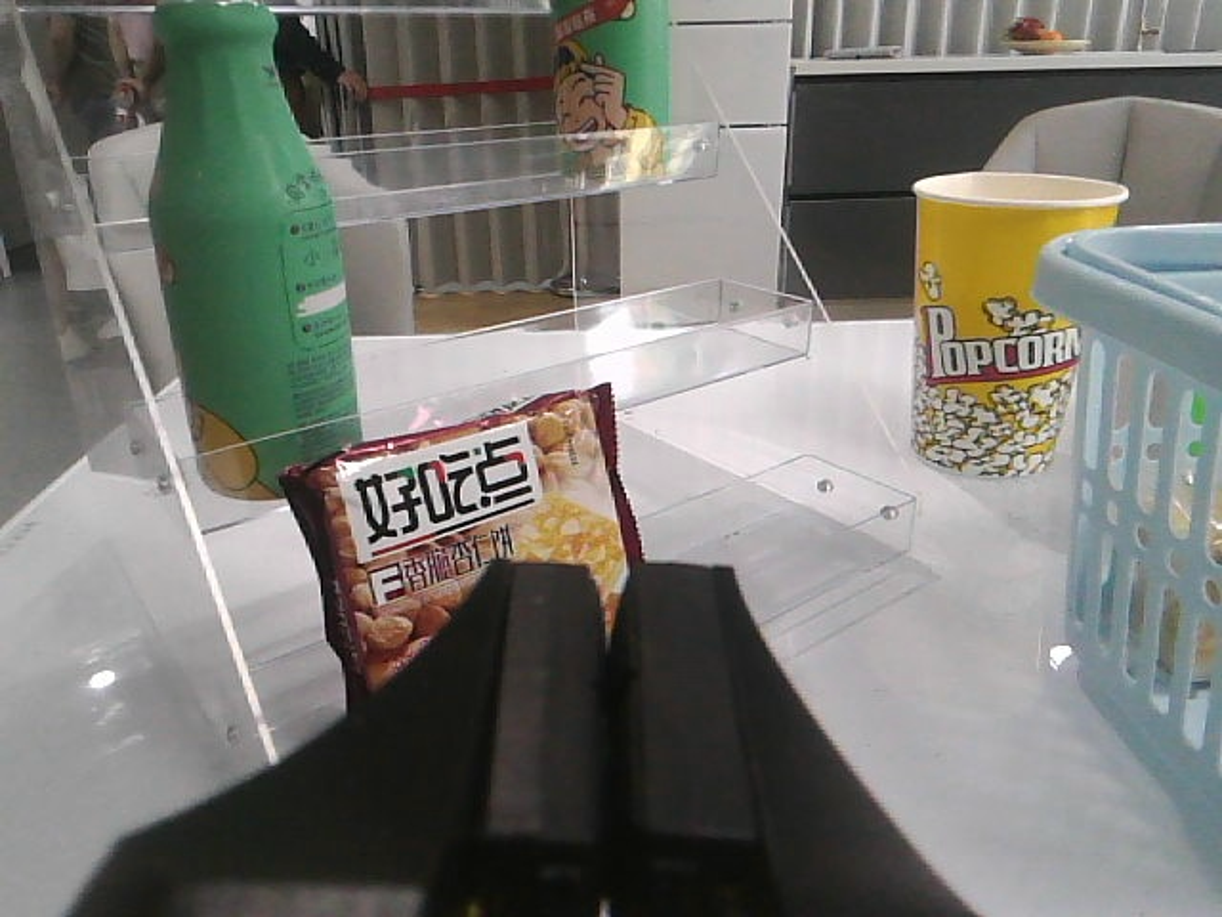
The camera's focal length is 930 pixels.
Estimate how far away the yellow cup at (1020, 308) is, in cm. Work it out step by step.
Actual size ≈ 19.6 cm
Opposite edges: (1020, 174), (1020, 474)
Apparent size = 474 − 174 = 300 px
Depth = focal length × actual size ÷ apparent size = 930 × 19.6 ÷ 300 = 60.8 cm
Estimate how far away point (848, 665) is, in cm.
42.8
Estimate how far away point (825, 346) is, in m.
0.872
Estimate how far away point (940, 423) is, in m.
0.605
